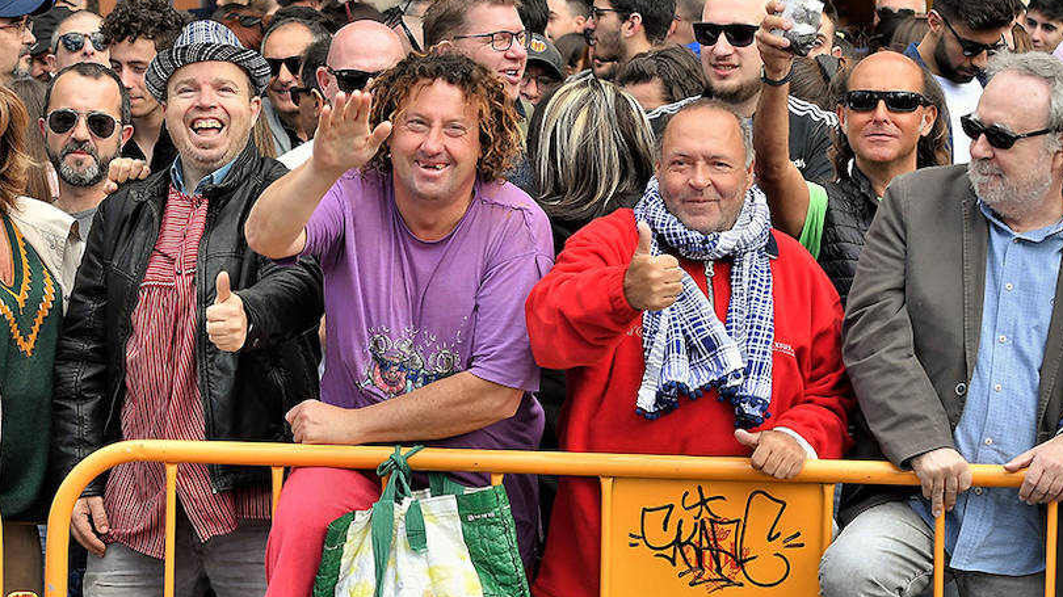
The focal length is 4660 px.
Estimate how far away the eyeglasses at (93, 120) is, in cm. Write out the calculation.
Edges: (43, 119), (119, 126)
Physical size: about 24.0 cm
Size in pixels = sqrt((119 - 43)^2 + (126 - 119)^2) = 76 px
Distance = focal length * physical size / size in pixels = 4660 * 24.0 / 76 = 1471.6 cm
